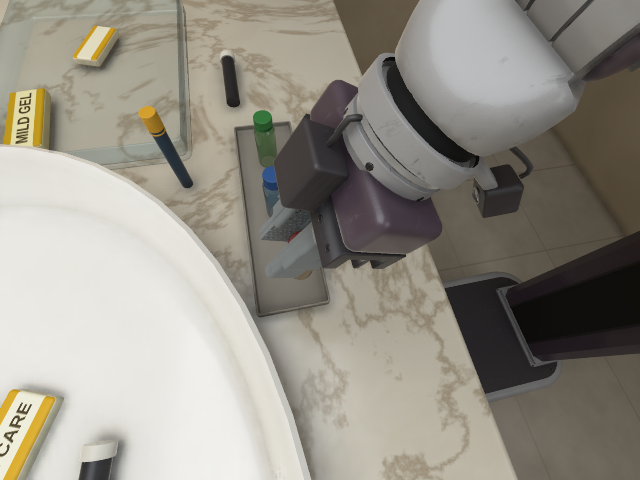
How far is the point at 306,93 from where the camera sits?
0.535m

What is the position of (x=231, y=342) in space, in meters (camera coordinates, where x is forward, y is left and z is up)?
(0.327, 0.095, -0.110)

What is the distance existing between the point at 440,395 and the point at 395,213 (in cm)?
29.9

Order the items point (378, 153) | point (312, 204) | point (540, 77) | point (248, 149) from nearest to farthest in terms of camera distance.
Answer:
point (540, 77)
point (378, 153)
point (312, 204)
point (248, 149)

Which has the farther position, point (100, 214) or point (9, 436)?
point (100, 214)

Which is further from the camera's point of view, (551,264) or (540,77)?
(551,264)

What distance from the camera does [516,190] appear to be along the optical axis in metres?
0.181

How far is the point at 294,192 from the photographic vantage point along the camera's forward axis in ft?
0.492

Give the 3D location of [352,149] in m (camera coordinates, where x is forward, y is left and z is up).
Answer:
(0.143, -0.015, 0.042)

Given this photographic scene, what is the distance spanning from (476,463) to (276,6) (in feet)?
2.727

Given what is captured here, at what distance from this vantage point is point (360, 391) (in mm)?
342

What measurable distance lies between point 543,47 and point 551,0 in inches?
0.51

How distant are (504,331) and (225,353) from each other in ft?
3.381

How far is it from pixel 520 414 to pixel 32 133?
5.243ft

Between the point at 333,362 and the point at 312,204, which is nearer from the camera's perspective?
the point at 312,204

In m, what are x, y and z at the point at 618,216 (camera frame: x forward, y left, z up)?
(1.538, -1.507, 0.119)

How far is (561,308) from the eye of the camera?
0.857 m

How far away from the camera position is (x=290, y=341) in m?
0.359

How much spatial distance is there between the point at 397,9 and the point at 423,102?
5.936ft

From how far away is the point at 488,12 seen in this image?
101mm

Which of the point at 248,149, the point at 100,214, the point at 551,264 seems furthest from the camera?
the point at 551,264

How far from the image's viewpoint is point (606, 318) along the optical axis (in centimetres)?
74.0

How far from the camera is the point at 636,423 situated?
1.167 meters
